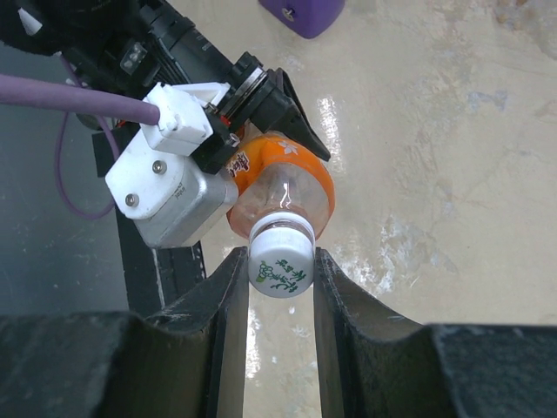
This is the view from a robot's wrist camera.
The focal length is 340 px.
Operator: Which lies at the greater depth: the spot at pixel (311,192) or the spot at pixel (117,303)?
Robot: The spot at pixel (117,303).
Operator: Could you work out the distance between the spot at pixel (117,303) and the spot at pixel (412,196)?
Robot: About 17.1 inches.
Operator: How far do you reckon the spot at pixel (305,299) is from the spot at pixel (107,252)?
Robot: About 18.4 inches.
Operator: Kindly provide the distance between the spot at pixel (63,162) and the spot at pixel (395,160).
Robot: About 18.8 inches.
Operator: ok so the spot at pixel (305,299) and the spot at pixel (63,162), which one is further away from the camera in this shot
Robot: The spot at pixel (63,162).
